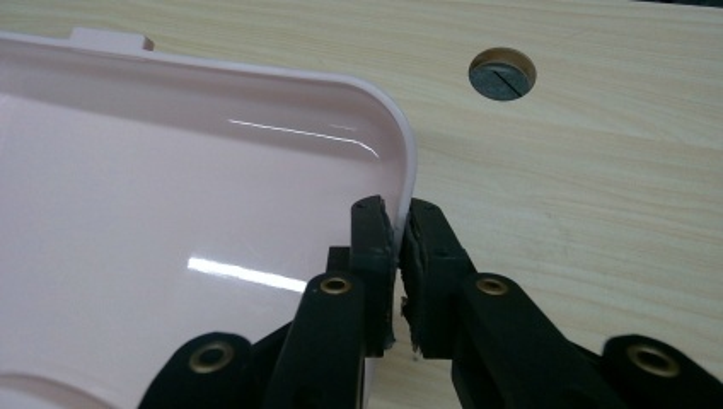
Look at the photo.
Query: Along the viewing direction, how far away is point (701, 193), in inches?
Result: 9.2
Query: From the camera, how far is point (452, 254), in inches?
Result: 3.1
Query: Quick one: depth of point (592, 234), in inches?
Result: 9.2
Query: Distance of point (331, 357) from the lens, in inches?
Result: 2.2
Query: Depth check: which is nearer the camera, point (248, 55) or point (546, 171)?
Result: point (546, 171)
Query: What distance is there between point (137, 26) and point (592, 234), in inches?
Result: 16.5
